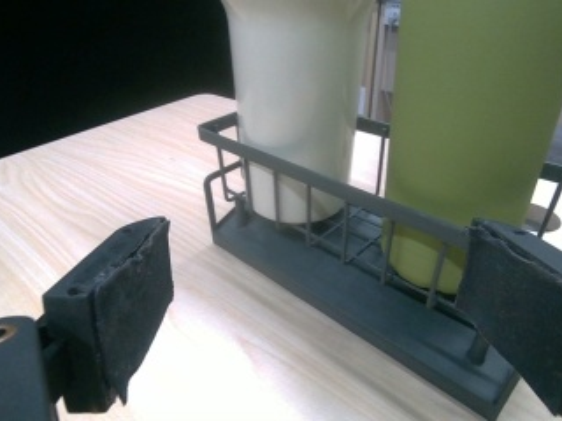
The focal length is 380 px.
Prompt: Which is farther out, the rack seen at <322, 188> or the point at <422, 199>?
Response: The rack seen at <322, 188> is more distant.

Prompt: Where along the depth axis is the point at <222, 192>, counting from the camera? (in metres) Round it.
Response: It's 0.39 metres away.

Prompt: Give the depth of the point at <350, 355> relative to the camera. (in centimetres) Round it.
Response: I'd say 23 centimetres.

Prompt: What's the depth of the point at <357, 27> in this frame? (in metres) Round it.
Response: 0.20 metres, roughly.

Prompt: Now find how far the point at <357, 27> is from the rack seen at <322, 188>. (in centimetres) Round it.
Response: Approximately 9 centimetres.

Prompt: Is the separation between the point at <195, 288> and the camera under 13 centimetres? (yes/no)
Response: No

